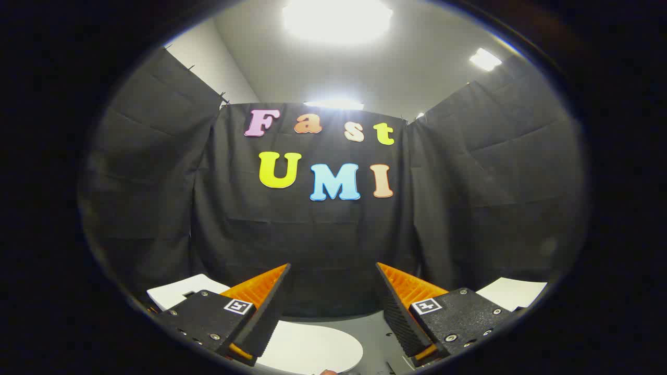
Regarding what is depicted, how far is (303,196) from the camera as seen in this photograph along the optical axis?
1.199 meters

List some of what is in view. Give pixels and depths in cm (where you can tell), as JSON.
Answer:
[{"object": "toilet lid", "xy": [312, 349]}, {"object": "black cloth wall", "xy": [323, 234], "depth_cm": 114.0}, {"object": "grey worktop", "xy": [372, 333]}, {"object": "small square black-and-white marker", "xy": [238, 306]}]

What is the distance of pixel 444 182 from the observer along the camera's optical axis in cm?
99.1

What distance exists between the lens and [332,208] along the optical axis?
1.205m

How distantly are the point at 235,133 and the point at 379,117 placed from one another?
1.376 m

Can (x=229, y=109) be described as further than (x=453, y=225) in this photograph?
Yes

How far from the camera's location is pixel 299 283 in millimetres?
1014

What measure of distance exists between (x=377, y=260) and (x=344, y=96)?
3.383m

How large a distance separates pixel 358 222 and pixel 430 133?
101.3cm

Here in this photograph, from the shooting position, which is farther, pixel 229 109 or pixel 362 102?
pixel 362 102

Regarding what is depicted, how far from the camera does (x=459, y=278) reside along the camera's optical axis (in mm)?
694

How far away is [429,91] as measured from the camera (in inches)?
91.77

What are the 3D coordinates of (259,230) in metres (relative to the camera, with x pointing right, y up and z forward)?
(-0.542, -0.282, 1.064)

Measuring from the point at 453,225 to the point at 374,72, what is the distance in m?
2.959

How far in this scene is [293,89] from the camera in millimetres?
2806

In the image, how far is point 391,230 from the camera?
1224mm

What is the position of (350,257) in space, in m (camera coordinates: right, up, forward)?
(0.086, -0.503, 1.127)
